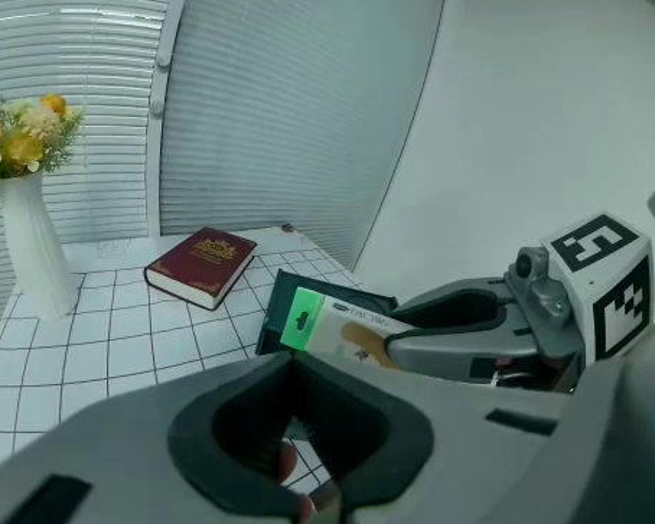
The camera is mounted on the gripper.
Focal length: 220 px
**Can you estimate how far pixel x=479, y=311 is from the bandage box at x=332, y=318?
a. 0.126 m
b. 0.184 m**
a

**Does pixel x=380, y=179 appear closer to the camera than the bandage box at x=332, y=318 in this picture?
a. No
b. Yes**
a

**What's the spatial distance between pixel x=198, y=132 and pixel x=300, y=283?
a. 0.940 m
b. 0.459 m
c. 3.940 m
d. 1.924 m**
b

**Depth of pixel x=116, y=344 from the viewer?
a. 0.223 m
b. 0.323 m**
a

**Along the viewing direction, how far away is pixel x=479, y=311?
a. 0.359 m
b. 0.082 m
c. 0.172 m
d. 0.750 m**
c

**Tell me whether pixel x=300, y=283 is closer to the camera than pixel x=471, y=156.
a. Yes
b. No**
a

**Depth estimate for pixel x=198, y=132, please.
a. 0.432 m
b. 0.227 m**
a

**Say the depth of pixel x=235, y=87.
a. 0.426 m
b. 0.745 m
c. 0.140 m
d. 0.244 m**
a

